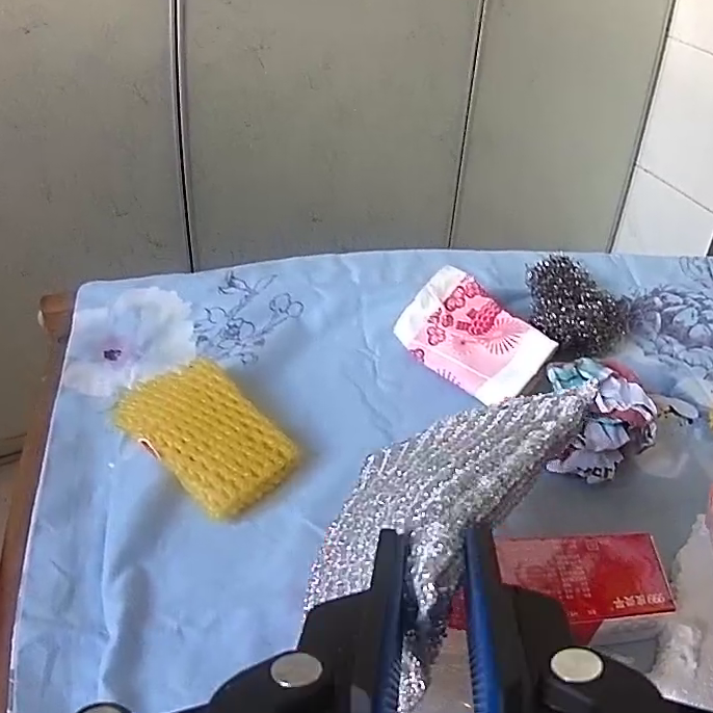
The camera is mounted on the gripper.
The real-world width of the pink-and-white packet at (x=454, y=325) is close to 5.2 centimeters.
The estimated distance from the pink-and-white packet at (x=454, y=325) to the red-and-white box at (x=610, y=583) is 16.7 centimeters.
